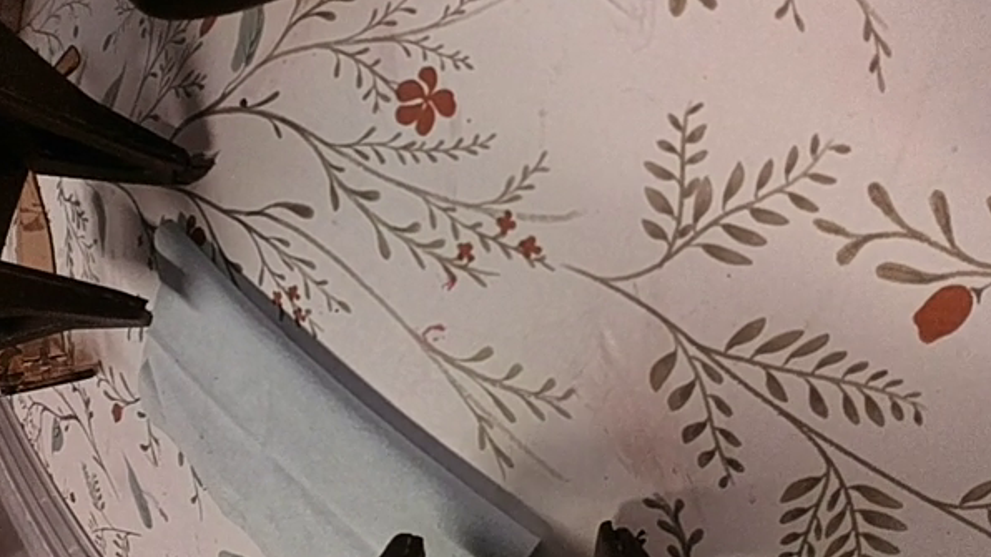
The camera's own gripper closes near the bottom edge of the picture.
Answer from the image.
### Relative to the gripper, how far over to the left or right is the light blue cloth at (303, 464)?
left: 5 cm

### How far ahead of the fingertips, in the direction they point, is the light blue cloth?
3 cm

